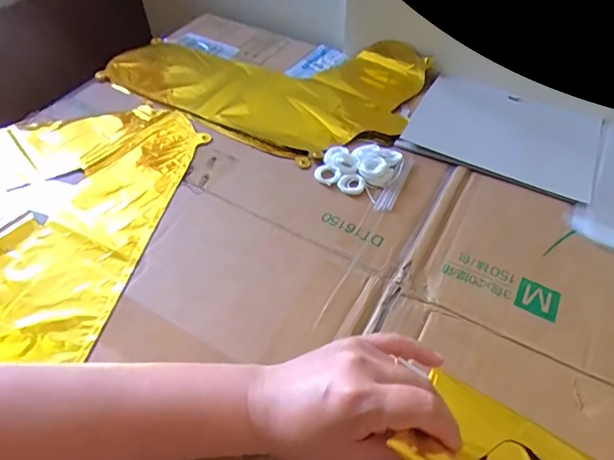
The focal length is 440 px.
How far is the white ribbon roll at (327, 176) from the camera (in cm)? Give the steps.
Edges: (313, 175), (341, 175)
Physical span ≈ 2.9 cm
Span in the image = 341 − 313 = 28 px
Depth = focal length × physical span ÷ span in the image = 440 × 2.9 ÷ 28 = 45.6 cm
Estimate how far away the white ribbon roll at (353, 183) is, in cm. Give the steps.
Edges: (336, 184), (365, 184)
Physical span ≈ 3.0 cm
Span in the image = 365 − 336 = 29 px
Depth = focal length × physical span ÷ span in the image = 440 × 3.0 ÷ 29 = 45.5 cm
